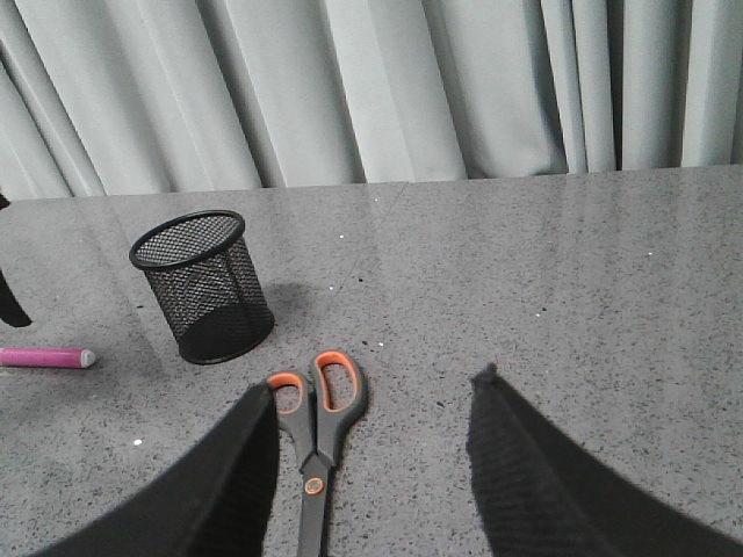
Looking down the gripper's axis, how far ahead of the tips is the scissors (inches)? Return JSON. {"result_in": 8.2}
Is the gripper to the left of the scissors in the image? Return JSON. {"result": false}
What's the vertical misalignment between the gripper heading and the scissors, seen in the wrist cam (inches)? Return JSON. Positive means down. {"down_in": 6.0}
